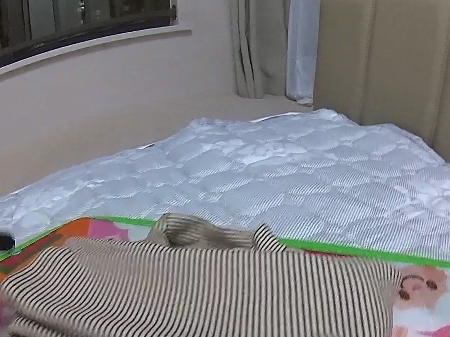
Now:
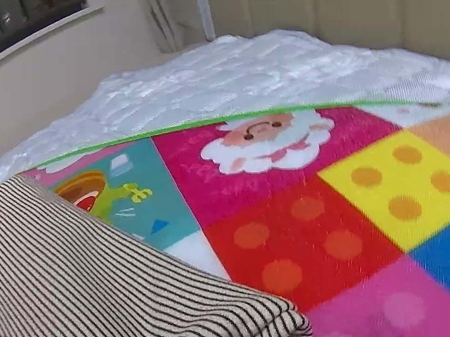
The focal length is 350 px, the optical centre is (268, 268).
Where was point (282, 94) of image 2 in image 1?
[421, 229]
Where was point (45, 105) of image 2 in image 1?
[107, 114]
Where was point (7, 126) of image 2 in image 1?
[63, 123]
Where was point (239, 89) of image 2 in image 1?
[368, 202]
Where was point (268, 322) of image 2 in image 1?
out of view
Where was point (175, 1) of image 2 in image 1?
[265, 46]
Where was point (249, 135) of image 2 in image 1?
[404, 292]
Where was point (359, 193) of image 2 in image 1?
out of view
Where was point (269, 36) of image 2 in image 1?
[383, 131]
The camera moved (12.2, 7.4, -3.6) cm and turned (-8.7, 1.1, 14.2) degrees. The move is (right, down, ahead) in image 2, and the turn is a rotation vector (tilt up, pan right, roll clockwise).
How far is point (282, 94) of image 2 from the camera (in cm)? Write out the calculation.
Match in image 1: (421, 229)
Lens distortion: too large to triangulate
Estimated depth ≈ 38.2 cm
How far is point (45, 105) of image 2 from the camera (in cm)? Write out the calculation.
Match in image 1: (107, 114)
Lens distortion: too large to triangulate
Estimated depth ≈ 116.3 cm
